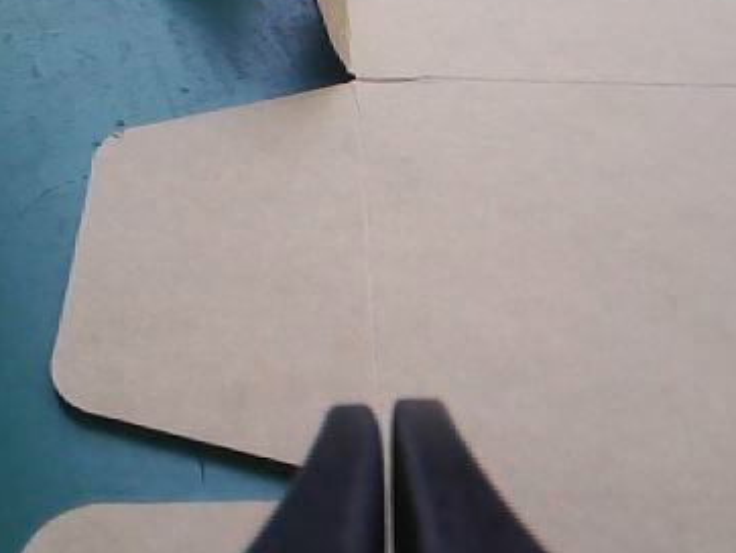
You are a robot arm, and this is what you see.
distance camera the point at column 279, row 523
Give it in m. Reply in plain English.
Answer: The photo places the point at column 279, row 523 at a depth of 0.091 m.
Quick one: depth of the point at column 70, row 226? Give it in m. Reply in plain English.
Answer: The distance from the camera to the point at column 70, row 226 is 0.353 m.
is the point at column 621, row 84 nearer to camera compared to the point at column 17, row 501
Answer: No
From the camera, how far is the point at column 118, row 358? Give it in m. Reply in plain English.
Answer: From the viewpoint of this photo, the point at column 118, row 358 is 0.320 m away.
please estimate depth for the point at column 501, row 450
Give it in m. Reply in plain English.
Answer: The photo places the point at column 501, row 450 at a depth of 0.308 m.
Is distance camera to the point at column 88, row 523 smaller than 0.59 m?
Answer: Yes
